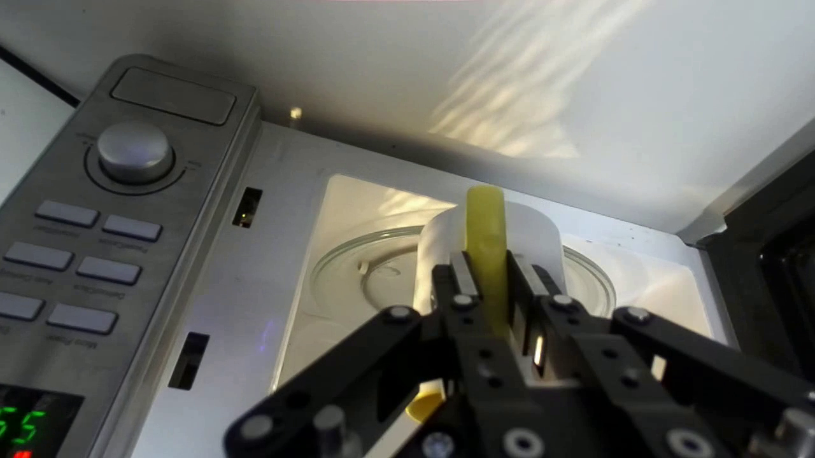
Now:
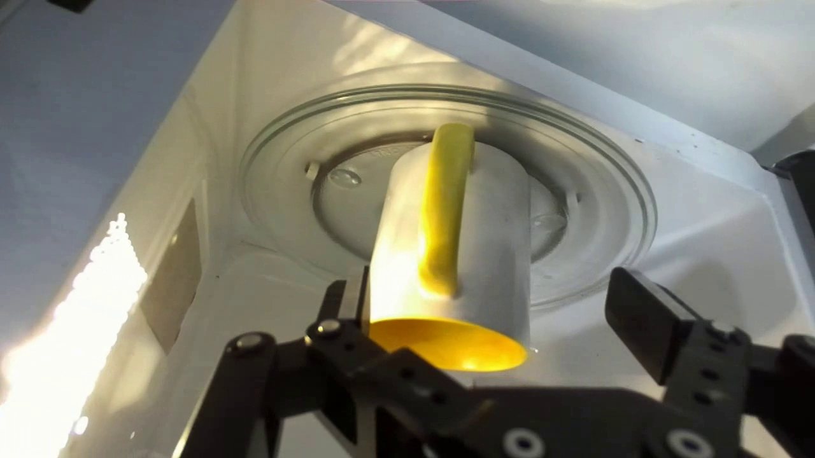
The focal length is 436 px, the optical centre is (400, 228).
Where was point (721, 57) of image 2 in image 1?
[640, 179]
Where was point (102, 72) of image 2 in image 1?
[266, 261]
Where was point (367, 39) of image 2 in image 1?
[401, 199]
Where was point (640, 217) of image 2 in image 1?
[602, 290]
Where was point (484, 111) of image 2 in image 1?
hidden
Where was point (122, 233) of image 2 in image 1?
[283, 350]
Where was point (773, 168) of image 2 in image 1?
[694, 244]
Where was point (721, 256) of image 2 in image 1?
[665, 311]
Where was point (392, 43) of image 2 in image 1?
[417, 200]
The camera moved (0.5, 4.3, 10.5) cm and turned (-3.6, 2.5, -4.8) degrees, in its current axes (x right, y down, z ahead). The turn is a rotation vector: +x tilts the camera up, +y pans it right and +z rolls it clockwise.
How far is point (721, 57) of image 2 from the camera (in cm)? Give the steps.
Match in image 1: (640, 179)
Lens distortion: small
With the camera's turn undone = (640, 179) rotated by (3.6, -2.5, 4.8) degrees = (622, 172)
Shift in y = 172 − 57 = 115 px
Pixels from centre = 172 − 228 = -56 px
Depth = (focal length × move down − pixels from centre × move ahead) ÷ shift = (436 × 4.3 − (-56) × 10.5) ÷ 115 = (1874.8 − (-588)) ÷ 115 = 2462.8 ÷ 115 = 21.4 cm
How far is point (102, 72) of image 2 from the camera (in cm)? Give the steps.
Match in image 1: (266, 261)
Lens distortion: small
With the camera's turn undone = (266, 261) rotated by (3.6, -2.5, 4.8) degrees = (244, 222)
Shift in y = 222 − 72 = 150 px
Pixels from centre = 222 − 228 = -6 px
Depth = (focal length × move down − pixels from centre × move ahead) ÷ shift = (436 × 4.3 − (-6) × 10.5) ÷ 150 = (1874.8 − (-63)) ÷ 150 = 1937.8 ÷ 150 = 12.9 cm
